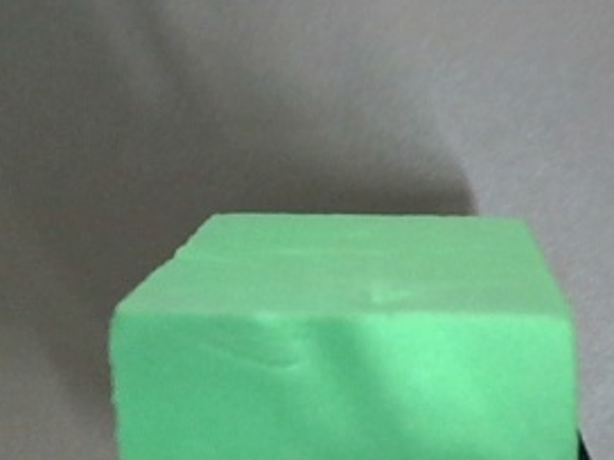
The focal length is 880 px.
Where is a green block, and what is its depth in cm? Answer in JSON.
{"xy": [344, 388], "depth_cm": 10.5}
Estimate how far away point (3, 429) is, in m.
0.171
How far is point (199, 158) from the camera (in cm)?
17.6
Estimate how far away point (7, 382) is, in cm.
17.1
